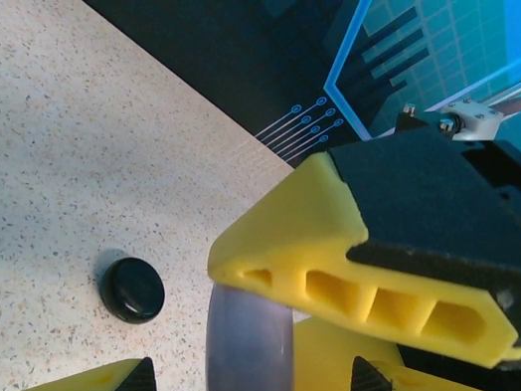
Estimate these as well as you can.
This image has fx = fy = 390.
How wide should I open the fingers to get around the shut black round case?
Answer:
0.046 m
